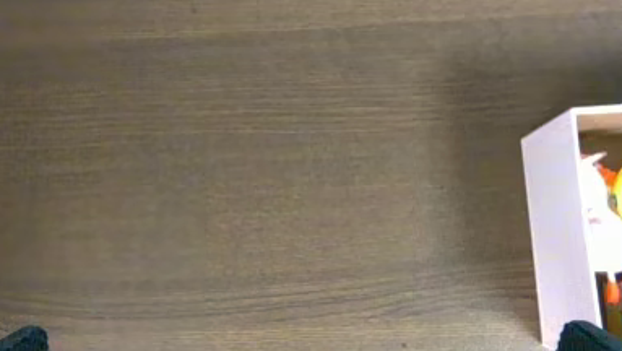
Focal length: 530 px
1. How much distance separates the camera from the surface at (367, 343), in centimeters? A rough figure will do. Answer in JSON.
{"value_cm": 47}
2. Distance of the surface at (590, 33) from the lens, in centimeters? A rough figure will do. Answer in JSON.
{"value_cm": 50}
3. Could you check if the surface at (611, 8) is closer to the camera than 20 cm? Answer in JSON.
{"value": false}
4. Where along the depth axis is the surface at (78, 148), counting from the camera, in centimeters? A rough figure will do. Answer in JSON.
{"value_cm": 51}
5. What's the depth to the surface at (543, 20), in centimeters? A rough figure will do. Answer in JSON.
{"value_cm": 51}
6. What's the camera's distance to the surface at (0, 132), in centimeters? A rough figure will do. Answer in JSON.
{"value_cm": 51}
